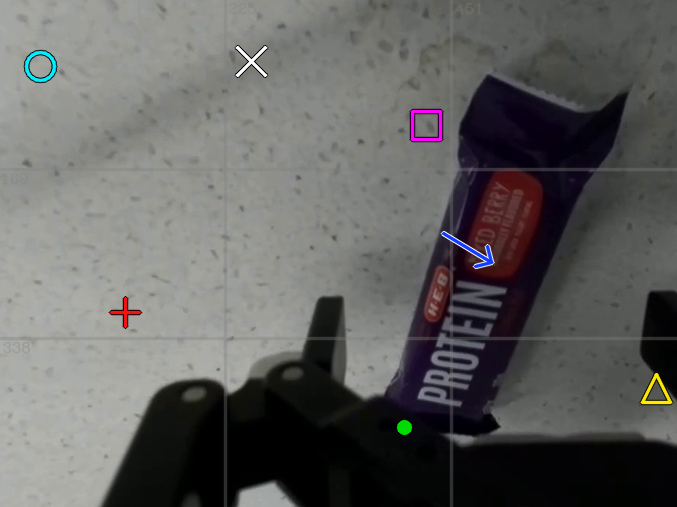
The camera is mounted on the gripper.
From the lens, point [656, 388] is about 226mm away.
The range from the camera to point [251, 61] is 159mm.
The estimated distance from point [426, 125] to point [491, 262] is 47mm.
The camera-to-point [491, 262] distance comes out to 172mm.
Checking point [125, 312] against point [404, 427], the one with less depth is point [404, 427].
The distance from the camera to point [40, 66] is 161mm.
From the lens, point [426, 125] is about 167mm away.
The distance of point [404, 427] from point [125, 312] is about 146mm.
